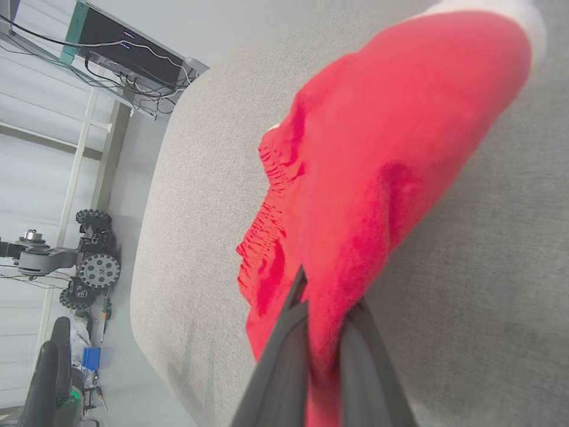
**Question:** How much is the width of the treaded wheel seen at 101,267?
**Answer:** Edge to edge, the treaded wheel seen at 101,267 spans 0.22 meters.

